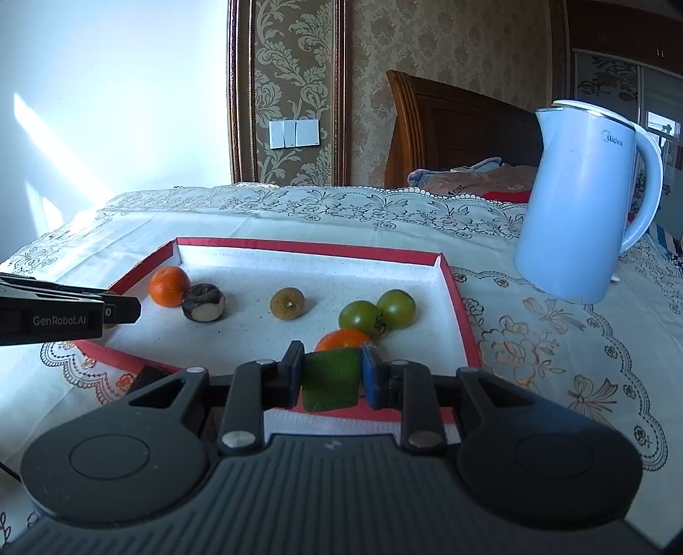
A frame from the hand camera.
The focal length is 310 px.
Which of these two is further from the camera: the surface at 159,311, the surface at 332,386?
surface at 159,311
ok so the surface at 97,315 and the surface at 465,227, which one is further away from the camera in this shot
surface at 465,227
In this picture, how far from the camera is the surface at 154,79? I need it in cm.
70.2
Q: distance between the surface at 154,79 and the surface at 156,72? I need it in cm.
2.0
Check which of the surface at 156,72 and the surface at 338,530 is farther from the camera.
surface at 156,72
